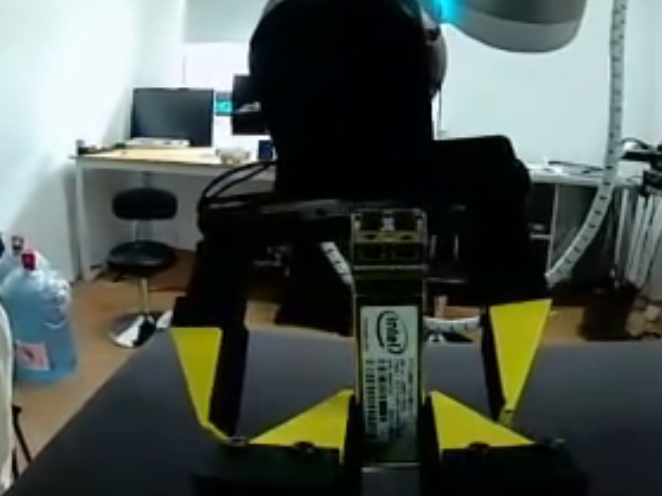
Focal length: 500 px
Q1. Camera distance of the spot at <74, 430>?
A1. 38.7 centimetres

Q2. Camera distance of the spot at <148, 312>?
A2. 227.1 centimetres

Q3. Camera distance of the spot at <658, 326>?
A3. 217.8 centimetres

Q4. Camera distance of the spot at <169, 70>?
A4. 302.5 centimetres

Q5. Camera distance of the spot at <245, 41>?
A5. 289.1 centimetres

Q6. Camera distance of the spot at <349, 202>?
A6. 19.9 centimetres

